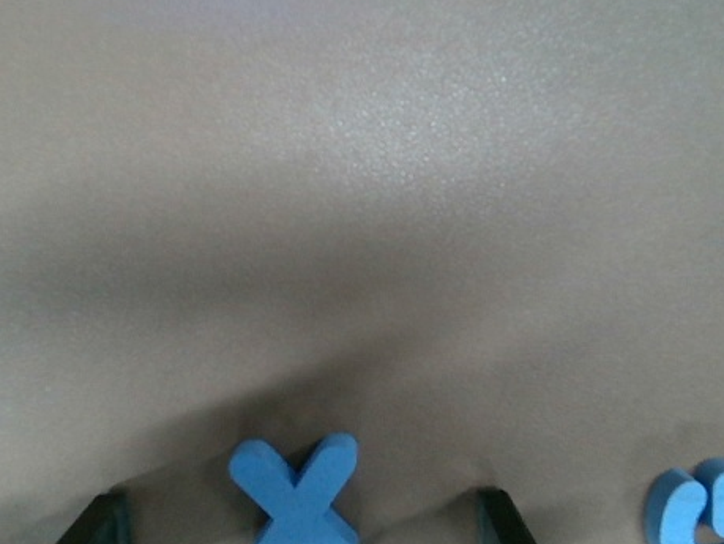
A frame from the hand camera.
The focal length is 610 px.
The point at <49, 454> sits 0.140m from the camera.
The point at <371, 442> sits 0.142m from the camera.
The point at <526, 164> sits 0.136m from the camera.
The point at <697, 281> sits 0.140m from the camera.
